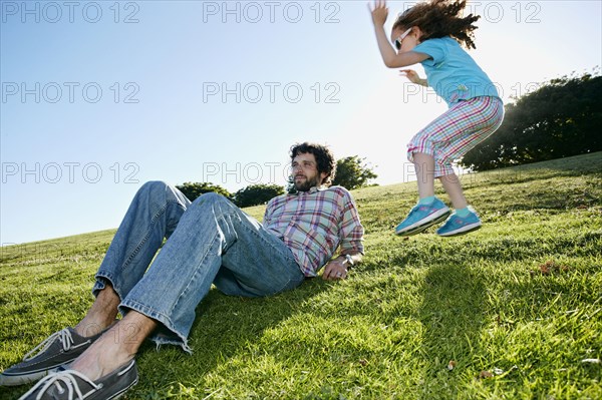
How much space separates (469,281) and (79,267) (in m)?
7.44

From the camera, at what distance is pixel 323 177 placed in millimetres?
4531

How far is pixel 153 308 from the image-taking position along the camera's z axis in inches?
82.6

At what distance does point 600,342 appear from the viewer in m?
1.92

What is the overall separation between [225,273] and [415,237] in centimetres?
364

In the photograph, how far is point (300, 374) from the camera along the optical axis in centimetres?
203

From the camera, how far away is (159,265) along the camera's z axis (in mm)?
2186

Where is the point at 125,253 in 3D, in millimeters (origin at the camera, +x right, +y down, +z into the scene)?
(-1261, 383, 2807)

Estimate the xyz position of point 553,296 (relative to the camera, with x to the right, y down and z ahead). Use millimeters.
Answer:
(1669, 637, 2578)

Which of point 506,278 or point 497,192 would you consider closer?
point 506,278

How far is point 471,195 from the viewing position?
386 inches

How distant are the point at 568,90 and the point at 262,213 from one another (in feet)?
100

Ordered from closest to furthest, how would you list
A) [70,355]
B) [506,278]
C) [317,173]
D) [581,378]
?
[581,378] < [70,355] < [506,278] < [317,173]

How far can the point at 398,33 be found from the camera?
11.8 feet

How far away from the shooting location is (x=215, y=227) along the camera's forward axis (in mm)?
2490

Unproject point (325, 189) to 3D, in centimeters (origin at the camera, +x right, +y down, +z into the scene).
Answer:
(26, -10, 406)

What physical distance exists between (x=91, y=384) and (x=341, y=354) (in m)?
1.25

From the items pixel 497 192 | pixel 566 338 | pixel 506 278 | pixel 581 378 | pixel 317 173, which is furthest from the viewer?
pixel 497 192

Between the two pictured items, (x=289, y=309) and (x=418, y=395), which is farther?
(x=289, y=309)

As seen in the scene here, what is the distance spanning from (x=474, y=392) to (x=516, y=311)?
0.97 metres

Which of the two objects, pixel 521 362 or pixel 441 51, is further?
pixel 441 51

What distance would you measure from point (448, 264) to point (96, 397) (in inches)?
124

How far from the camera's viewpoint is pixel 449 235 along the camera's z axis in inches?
130
